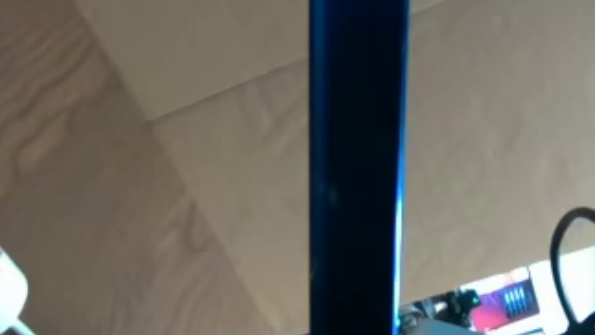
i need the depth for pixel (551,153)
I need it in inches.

It's about 30.6 in away.

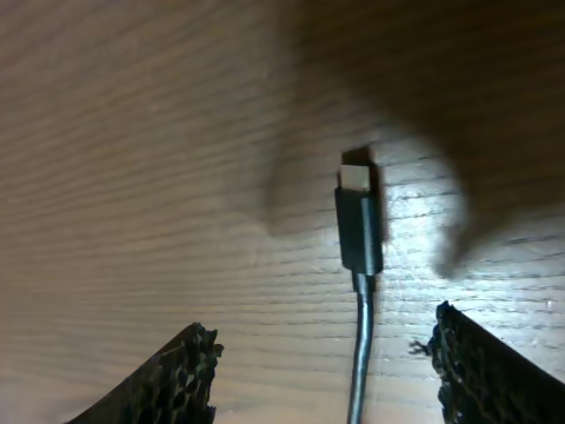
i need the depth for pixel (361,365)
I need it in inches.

It's about 4.9 in away.

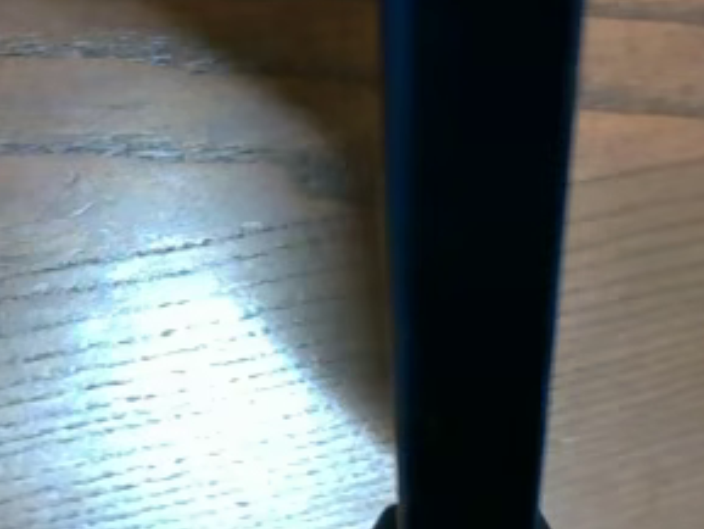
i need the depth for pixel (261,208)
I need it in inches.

It's about 5.5 in away.

